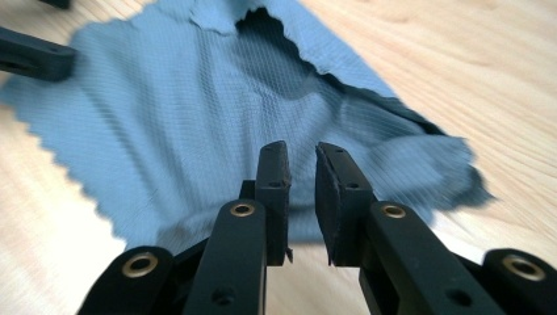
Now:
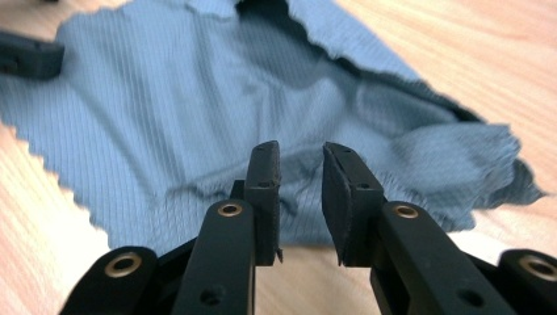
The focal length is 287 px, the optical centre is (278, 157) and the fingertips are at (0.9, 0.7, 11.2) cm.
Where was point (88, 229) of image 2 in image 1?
[93, 218]
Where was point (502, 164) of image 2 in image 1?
[460, 171]
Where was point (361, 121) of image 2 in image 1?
[344, 131]
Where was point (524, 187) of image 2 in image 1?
[478, 191]
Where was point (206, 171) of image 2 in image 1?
[204, 171]
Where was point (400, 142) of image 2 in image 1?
[376, 150]
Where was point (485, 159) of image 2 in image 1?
[446, 166]
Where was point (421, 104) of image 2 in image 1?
[394, 117]
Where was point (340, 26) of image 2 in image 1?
[329, 47]
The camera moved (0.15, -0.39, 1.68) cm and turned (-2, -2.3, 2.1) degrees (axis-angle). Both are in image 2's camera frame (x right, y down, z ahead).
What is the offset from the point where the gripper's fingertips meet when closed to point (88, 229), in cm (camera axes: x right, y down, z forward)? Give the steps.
In image 1: (93, 218)
Lens distortion: small
With the camera's turn undone = (93, 218) rotated by (2, 2.3, -2.1) degrees = (112, 213)
Disparity in x = 112 − 88 = 24 px
Pixels from centre = 112 − 278 = -166 px
Depth = (focal length × move right − pixels from centre × move ahead) ÷ disparity = (287 × 0.15 − (-166) × 1.68) ÷ 24 = (43.05 − (-278.88)) ÷ 24 = 321.93 ÷ 24 = 13.4 cm
Right of the camera = (x − centre x) × depth ÷ focal length = (88 − 278) × 13.4 ÷ 287 = -8.9 cm
Down from the camera = (y − centre y) × depth ÷ focal length = (229 − 157) × 13.4 ÷ 287 = 3.4 cm
From the fingertips = (right, down, depth) − fingertips = (-8.9, 3.4, 13.4) − (0.9, 0.7, 11.2) = (-9.8, 2.7, 2.2) cm
Between the fingers? no
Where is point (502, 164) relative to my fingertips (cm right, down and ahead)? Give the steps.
In image 1: (460, 171)
Lens distortion: small
With the camera's turn undone = (460, 171) rotated by (2, 2.3, -2.1) degrees = (477, 154)
Disparity in x = 477 − 502 = -25 px
Pixels from centre = 477 − 278 = 199 px
Depth = (focal length × move right − pixels from centre × move ahead) ÷ disparity = (287 × 0.15 − 199 × 1.68) ÷ (-25) = (43.05 − 334.32) ÷ (-25) = -291.27 ÷ (-25) = 11.7 cm
Right of the camera = (x − centre x) × depth ÷ focal length = (502 − 278) × 11.7 ÷ 287 = 9.1 cm
Down from the camera = (y − centre y) × depth ÷ focal length = (164 − 157) × 11.7 ÷ 287 = 0.3 cm
From the fingertips = (right, down, depth) − fingertips = (9.1, 0.3, 11.7) − (0.9, 0.7, 11.2) = (8.2, -0.4, 0.5) cm
Between the fingers? no
